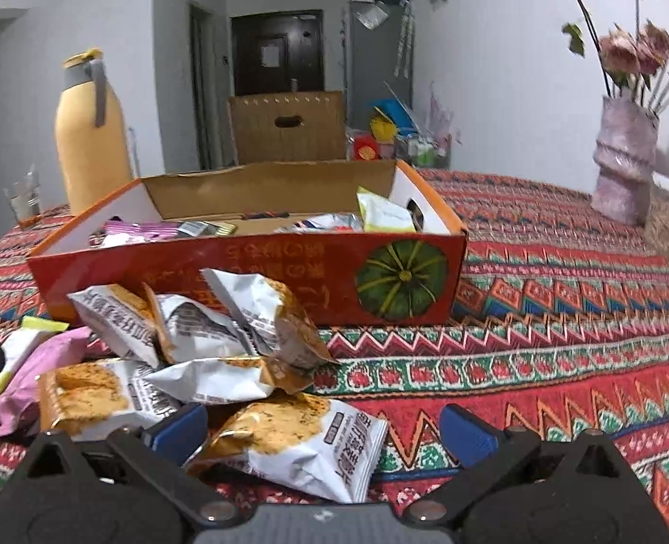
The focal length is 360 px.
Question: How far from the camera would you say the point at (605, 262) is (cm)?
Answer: 34.4 centimetres

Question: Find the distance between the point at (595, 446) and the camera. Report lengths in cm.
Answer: 6.4 centimetres

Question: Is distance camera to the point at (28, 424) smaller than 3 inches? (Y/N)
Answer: N

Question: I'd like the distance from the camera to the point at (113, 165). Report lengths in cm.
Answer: 52.8 centimetres

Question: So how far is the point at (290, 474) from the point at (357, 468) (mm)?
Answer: 26 millimetres

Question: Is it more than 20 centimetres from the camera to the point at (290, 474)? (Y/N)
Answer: N

